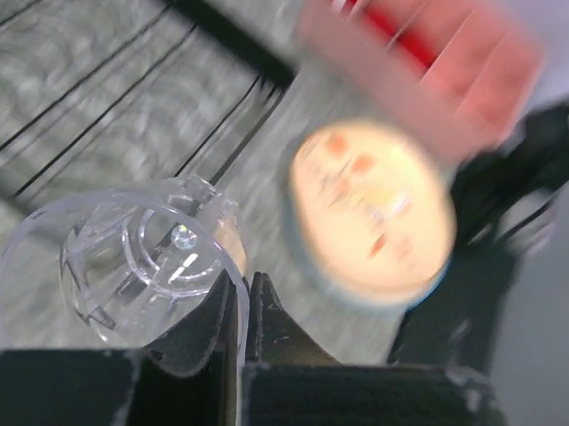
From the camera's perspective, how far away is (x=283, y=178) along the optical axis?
1.539 ft

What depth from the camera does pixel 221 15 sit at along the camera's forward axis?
1.474ft

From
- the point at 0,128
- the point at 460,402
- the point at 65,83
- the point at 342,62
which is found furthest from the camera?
the point at 342,62

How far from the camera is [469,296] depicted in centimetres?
50.3

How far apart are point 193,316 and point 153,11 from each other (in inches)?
19.00

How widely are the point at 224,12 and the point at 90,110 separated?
0.570ft

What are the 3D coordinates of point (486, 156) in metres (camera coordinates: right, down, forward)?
(0.255, -0.072, 0.539)

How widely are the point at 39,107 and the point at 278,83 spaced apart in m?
0.246

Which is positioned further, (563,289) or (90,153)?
(563,289)

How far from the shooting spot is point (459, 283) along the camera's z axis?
1.656 ft

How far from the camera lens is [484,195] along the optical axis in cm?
55.8

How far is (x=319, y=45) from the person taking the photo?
0.547 m

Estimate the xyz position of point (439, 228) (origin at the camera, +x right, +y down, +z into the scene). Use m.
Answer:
(0.180, 0.018, 0.493)

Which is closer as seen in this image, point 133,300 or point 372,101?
point 133,300

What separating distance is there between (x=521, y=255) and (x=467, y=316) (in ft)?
0.473

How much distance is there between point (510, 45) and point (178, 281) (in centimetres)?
64.7

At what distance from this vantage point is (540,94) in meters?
0.733

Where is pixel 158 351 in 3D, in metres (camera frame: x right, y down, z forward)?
(-0.023, 0.026, 0.075)

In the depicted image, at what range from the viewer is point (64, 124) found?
0.394m

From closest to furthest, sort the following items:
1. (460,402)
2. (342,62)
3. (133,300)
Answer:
(460,402)
(133,300)
(342,62)

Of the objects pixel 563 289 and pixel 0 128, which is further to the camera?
pixel 563 289

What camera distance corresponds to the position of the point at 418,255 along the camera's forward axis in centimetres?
47.1

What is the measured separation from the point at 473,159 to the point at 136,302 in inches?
19.60
